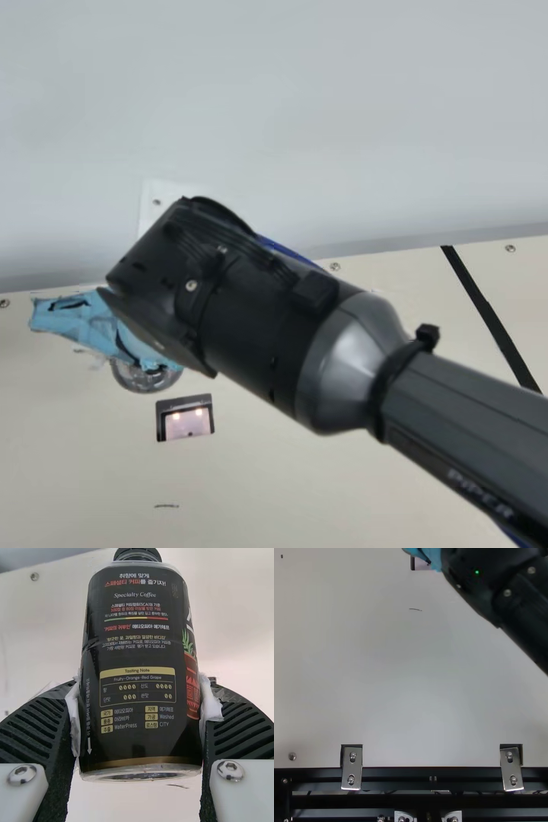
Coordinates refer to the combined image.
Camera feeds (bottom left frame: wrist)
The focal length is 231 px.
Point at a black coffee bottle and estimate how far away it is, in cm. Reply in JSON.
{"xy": [139, 659], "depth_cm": 9.6}
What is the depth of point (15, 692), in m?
0.321
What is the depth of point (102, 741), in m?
0.090
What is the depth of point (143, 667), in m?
0.095
